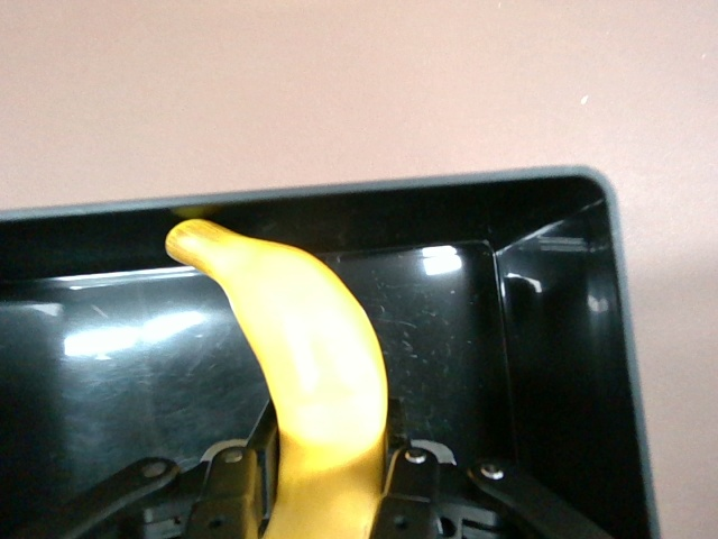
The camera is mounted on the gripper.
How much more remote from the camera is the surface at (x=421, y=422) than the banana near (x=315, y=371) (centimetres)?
11
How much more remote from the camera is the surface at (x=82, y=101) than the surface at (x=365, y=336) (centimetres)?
12
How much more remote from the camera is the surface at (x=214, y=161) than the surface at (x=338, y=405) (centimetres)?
12
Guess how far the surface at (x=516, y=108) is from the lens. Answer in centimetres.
26
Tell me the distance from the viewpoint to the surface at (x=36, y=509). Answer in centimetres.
23
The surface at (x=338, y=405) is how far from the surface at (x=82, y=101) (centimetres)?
24
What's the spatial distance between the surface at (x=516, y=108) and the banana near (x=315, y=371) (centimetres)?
21
